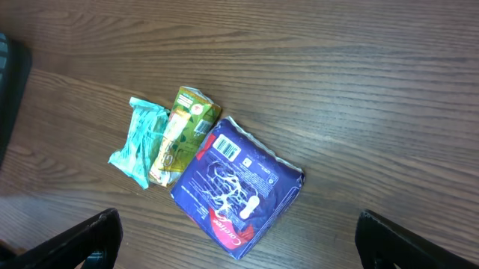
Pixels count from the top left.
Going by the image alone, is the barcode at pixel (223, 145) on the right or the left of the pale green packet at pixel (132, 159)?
right
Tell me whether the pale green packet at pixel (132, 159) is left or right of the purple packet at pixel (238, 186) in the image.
left
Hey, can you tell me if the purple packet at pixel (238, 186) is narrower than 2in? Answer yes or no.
no
